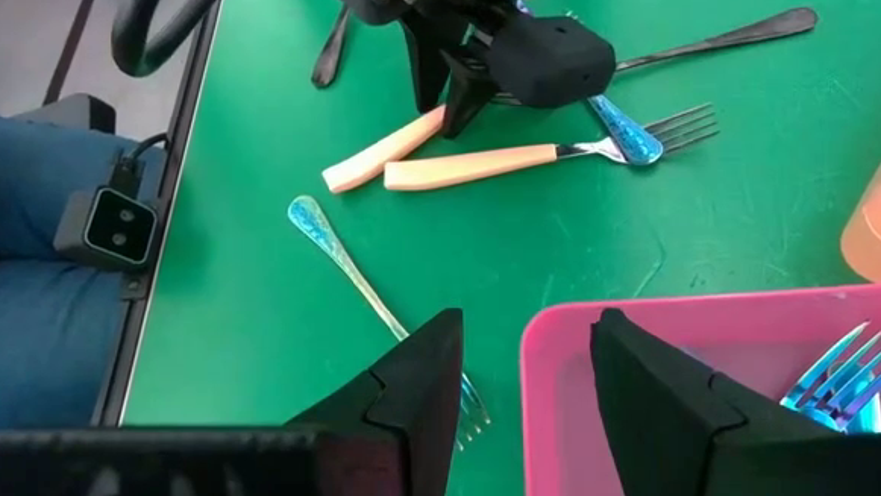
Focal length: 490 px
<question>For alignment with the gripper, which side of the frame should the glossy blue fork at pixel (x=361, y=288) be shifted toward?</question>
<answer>right</answer>
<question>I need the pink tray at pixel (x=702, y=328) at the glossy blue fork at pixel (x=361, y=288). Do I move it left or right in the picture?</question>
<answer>left</answer>
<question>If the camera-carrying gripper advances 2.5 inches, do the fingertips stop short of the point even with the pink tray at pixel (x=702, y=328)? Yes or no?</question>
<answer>Yes</answer>
